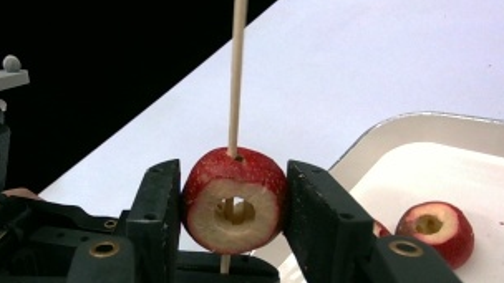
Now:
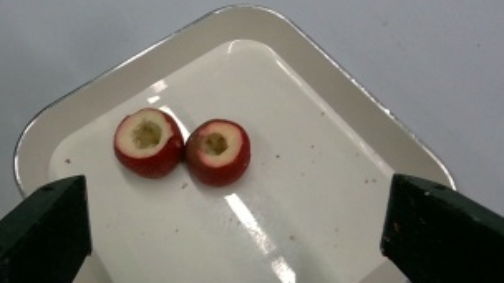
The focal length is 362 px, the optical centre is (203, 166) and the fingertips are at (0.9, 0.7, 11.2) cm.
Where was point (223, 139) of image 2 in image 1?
[433, 219]
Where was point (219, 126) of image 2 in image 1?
[423, 209]
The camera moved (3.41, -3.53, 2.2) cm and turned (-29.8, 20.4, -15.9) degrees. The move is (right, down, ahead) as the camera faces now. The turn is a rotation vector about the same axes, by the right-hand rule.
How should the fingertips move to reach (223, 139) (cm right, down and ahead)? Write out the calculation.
In image 1: (433, 219)
Lens distortion: small
Corrected for the turn = (433, 219) rotated by (29.8, -20.4, 15.9) degrees = (288, 70)
Parallax in y = 70 - 139 = -69 px
Pixels from centre = 70 - 166 = -96 px
Depth = (focal length × move down - pixels from centre × move ahead) / parallax = (362 × (-3.53) - (-96) × 2.2) / (-69) = (-1277.86 - (-211.2)) / (-69) = -1066.66 / (-69) = 15.5 cm
Right of the camera = (x - centre x) × depth / focal length = (223 - 203) × 15.5 / 362 = 0.9 cm
Down from the camera = (y - centre y) × depth / focal length = (139 - 166) × 15.5 / 362 = -1.2 cm
From the fingertips = (right, down, depth) - fingertips = (0.9, -1.2, 15.5) - (0.9, 0.7, 11.2) = (0.0, -1.9, 4.3) cm
Is that point where the fingertips would close? no
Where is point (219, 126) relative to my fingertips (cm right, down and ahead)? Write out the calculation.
In image 1: (423, 209)
Lens distortion: small
Corrected for the turn = (423, 209) rotated by (29.8, -20.4, 15.9) degrees = (284, 59)
Parallax in y = 59 - 126 = -67 px
Pixels from centre = 59 - 166 = -107 px
Depth = (focal length × move down - pixels from centre × move ahead) / parallax = (362 × (-3.53) - (-107) × 2.2) / (-67) = (-1277.86 - (-235.4)) / (-67) = -1042.46 / (-67) = 15.6 cm
Right of the camera = (x - centre x) × depth / focal length = (219 - 203) × 15.6 / 362 = 0.7 cm
Down from the camera = (y - centre y) × depth / focal length = (126 - 166) × 15.6 / 362 = -1.7 cm
From the fingertips = (right, down, depth) - fingertips = (0.7, -1.7, 15.6) - (0.9, 0.7, 11.2) = (-0.2, -2.4, 4.4) cm
Is that point where the fingertips would close? no
